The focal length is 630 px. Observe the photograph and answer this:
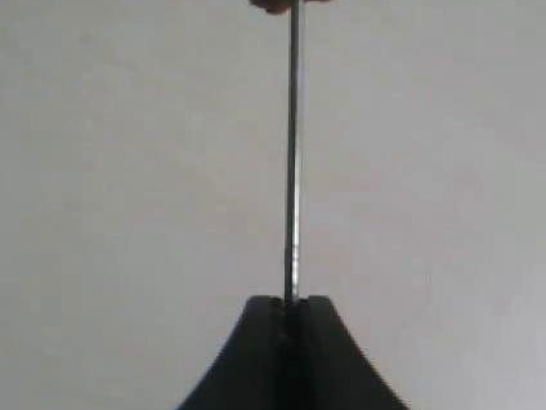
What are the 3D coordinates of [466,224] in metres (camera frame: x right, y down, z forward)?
(0.095, 0.010, 0.310)

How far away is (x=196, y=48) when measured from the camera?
28.0 cm

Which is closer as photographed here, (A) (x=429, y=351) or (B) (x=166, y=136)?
(B) (x=166, y=136)

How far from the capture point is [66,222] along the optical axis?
269 millimetres

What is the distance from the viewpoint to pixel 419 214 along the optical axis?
30.4 cm

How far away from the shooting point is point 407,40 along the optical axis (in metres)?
0.302

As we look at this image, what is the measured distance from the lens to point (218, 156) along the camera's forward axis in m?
0.283

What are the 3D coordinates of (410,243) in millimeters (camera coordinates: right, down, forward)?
(65, 18, 303)

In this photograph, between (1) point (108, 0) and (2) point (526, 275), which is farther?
(2) point (526, 275)

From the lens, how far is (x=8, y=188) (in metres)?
0.264

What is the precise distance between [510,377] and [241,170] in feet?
0.547

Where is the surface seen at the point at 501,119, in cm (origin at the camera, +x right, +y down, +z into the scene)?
(11.4, -4.3, 31.3)

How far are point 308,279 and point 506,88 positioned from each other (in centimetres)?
13.8

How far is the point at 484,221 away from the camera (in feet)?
1.023

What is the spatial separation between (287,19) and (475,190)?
123 millimetres

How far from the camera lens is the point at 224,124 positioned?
28.3 centimetres

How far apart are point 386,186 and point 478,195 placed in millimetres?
48

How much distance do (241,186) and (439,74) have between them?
0.112 metres

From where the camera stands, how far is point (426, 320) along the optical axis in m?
0.305

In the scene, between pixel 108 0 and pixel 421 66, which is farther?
pixel 421 66

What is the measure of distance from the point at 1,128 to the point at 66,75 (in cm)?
3.4
